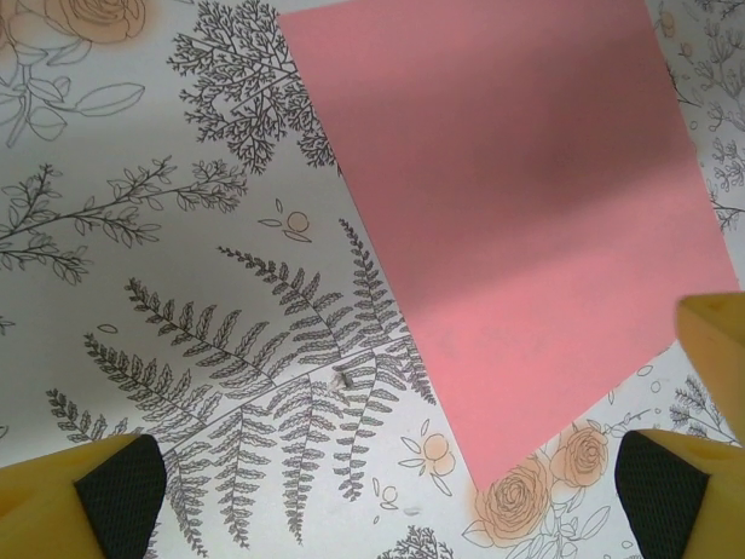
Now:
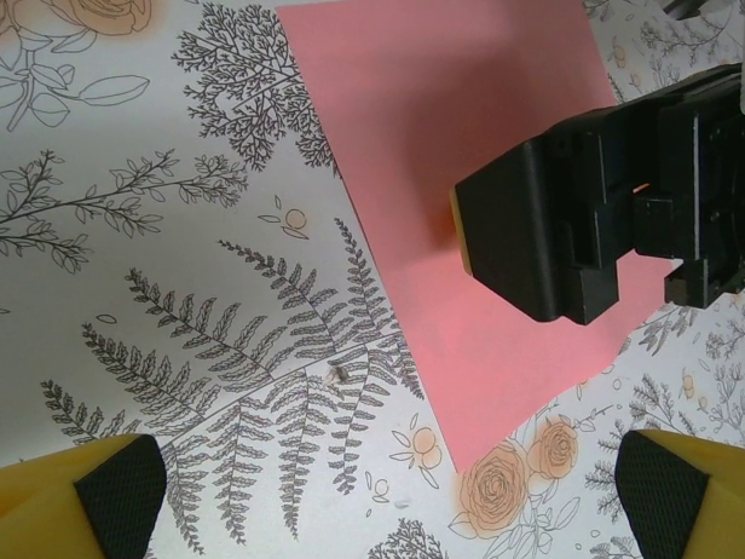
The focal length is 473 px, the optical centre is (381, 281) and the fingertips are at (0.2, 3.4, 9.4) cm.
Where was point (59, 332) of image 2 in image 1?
[62, 342]
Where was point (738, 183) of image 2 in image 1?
out of view
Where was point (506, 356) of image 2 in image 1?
[528, 359]
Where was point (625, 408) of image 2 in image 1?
[665, 412]
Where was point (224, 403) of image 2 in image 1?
[226, 410]
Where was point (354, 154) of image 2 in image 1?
[357, 153]
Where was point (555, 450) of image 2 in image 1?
[582, 457]
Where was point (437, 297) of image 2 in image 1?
[450, 298]
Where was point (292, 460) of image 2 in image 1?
[295, 466]
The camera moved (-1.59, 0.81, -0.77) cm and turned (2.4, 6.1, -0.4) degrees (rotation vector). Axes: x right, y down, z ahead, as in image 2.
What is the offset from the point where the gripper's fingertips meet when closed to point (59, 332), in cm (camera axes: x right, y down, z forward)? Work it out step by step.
Match in image 1: (62, 342)
Lens distortion: small
Without the rotation = (62, 342) rotated by (-2.4, -6.1, 0.4) degrees = (-20, 366)
Disparity in x = -20 - 59 = -79 px
Pixels from centre = -20 - 381 = -401 px
Depth = (focal length · move right - pixels from centre · move ahead) / disparity = (473 · (-1.59) - (-401) · (-0.77)) / (-79) = (-752.07 - 308.77) / (-79) = -1060.84 / (-79) = 13.4 cm
Right of the camera = (x - centre x) · depth / focal length = (59 - 381) · 13.4 / 473 = -9.1 cm
Down from the camera = (y - centre y) · depth / focal length = (332 - 281) · 13.4 / 473 = 1.4 cm
Offset = (right, down, depth) - fingertips = (-9.1, 1.4, 13.4) - (0.2, 3.4, 9.4) = (-9.3, -2.0, 4.0) cm
Between the fingers? no
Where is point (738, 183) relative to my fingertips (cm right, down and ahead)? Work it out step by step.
Match in image 1: out of view, so can't triangulate
Depth by eye ≈ 13.4 cm
Right of the camera ≈ 10.3 cm
Down from the camera ≈ -2.8 cm
Offset = (right, down, depth) - fingertips = (10.3, -2.8, 13.4) - (0.2, 3.4, 9.4) = (10.1, -6.2, 4.0) cm
Between the fingers? no
